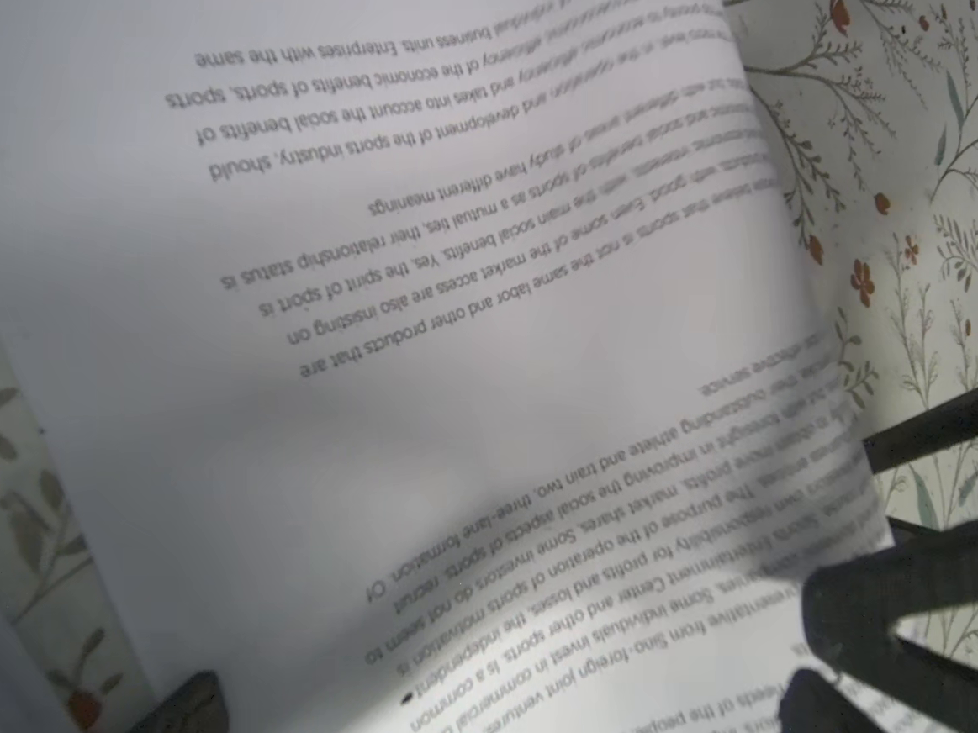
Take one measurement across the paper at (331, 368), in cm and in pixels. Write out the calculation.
Real span ≈ 16.2 cm
Endpoints: (58, 460), (785, 216)
Apparent span = √((785 - 58)² + (460 - 216)²) = 767 px
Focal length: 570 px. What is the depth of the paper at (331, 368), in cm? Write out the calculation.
Depth = focal length × real span / apparent span = 570 × 16.2 / 767 = 12.0 cm
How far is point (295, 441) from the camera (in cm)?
10.8
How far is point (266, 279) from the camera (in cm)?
10.9
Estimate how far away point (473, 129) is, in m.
0.135
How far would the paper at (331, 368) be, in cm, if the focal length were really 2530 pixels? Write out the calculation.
Depth = focal length × real span / apparent span = 2530 × 16.2 / 767 = 53.4 cm
